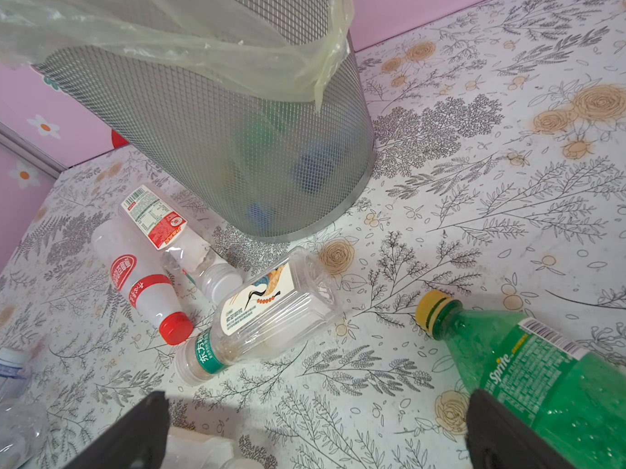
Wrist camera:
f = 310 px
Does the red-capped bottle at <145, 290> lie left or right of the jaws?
Left.
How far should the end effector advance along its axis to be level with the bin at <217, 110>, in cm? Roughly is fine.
16 cm.
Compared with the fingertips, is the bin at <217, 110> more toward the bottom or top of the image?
Top.
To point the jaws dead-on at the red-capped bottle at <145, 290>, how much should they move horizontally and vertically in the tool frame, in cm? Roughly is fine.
Left: 19 cm; down: 12 cm.
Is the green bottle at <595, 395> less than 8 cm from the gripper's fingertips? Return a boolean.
False
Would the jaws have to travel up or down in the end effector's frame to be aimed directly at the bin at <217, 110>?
Up.
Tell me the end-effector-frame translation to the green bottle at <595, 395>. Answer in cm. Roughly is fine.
Right: 13 cm; down: 4 cm; forward: 4 cm.
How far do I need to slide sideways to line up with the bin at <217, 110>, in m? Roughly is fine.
Left: 0.07 m.
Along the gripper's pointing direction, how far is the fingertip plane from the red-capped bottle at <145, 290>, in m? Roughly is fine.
0.23 m.
